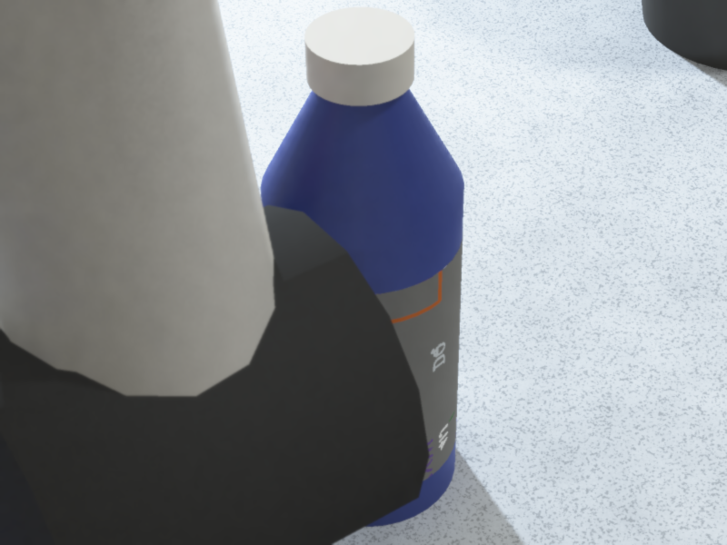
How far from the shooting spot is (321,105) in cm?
43.2

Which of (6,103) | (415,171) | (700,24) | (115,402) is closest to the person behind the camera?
(6,103)

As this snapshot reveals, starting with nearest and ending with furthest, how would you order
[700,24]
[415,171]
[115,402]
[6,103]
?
1. [6,103]
2. [115,402]
3. [415,171]
4. [700,24]

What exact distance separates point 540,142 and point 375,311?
0.410 m

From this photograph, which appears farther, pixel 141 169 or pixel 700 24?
pixel 700 24

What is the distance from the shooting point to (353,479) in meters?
0.276

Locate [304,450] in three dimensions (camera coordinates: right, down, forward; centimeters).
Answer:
(-1.0, 3.0, 26.7)

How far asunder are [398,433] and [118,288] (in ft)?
0.195

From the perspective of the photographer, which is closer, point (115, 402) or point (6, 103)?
point (6, 103)

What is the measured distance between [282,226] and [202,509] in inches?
2.20

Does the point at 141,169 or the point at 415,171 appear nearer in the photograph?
the point at 141,169

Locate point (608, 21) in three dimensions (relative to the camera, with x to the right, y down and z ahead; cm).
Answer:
(11.7, -12.0, 75.0)

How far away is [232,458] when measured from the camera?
0.261 m

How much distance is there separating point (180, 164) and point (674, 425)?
13.16 inches

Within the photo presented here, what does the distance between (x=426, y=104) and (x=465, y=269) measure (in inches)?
4.55

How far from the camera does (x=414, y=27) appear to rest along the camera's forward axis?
2.454 ft

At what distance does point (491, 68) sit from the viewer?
2.360 feet

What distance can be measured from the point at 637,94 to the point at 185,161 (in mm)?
483

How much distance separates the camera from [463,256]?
0.616 meters

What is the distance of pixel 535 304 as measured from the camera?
0.593m

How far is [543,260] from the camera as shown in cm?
61.3

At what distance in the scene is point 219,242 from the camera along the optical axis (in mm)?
255

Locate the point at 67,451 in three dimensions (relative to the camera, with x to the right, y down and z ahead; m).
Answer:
(-0.047, 0.029, 0.251)
